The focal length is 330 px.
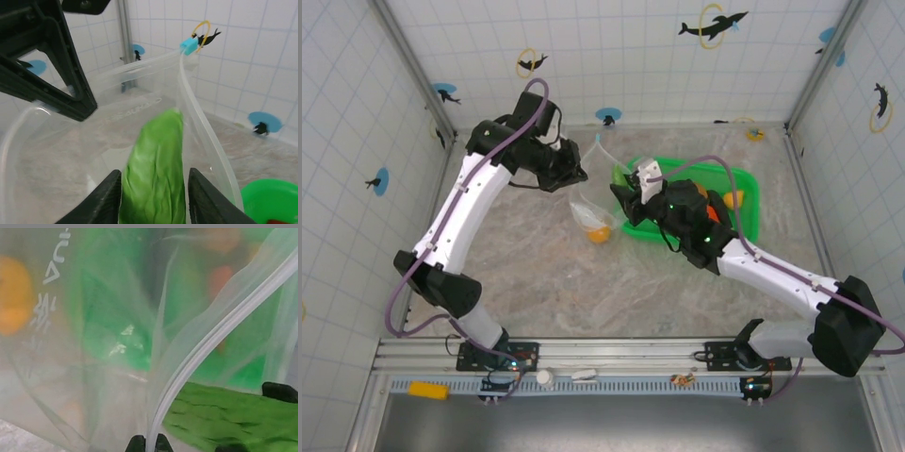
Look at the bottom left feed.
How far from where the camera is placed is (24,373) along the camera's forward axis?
355 mm

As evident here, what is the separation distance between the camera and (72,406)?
38.4cm

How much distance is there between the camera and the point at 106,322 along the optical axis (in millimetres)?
359

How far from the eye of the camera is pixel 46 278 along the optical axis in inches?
13.46

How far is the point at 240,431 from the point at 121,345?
23.7cm

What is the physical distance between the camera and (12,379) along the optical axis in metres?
0.353

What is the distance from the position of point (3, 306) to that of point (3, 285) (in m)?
0.021

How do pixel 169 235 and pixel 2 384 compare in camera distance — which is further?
pixel 169 235

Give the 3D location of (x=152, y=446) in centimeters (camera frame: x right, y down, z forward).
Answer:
(0.1, 2.7, 8.2)

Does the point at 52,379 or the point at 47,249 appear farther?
the point at 52,379

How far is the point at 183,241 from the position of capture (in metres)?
0.369

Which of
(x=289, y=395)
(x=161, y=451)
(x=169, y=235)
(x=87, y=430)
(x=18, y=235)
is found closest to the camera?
(x=161, y=451)

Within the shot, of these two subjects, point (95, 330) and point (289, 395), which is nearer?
point (289, 395)

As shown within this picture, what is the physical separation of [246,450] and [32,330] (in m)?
0.273

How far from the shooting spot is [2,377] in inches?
13.67

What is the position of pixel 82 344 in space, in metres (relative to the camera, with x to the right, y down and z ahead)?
(-0.076, 0.005, 0.367)

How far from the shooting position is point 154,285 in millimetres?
367

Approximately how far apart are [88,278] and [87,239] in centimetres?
4.1

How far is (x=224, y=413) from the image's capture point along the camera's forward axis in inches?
5.89

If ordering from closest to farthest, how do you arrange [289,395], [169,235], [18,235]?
[289,395], [18,235], [169,235]

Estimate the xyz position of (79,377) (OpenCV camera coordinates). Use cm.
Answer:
(-8.1, 4.3, 37.8)

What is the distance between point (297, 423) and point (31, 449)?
0.346 meters

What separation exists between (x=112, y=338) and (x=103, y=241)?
0.349 feet
